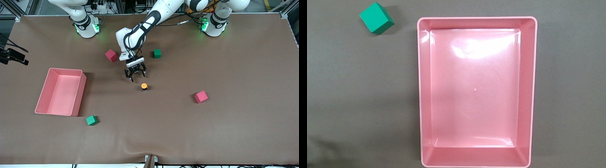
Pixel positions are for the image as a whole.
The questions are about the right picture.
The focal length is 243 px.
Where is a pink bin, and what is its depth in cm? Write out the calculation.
Location: (475, 161)
Edges: (419, 92), (534, 92)
Size in the image = 534 − 419 = 115 px
True size ≈ 24.4 cm
Depth = focal length × true size ÷ size in the image = 243 × 24.4 ÷ 115 = 51.6 cm
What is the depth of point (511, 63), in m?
0.587
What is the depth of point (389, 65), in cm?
60.3
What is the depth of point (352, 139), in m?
0.642
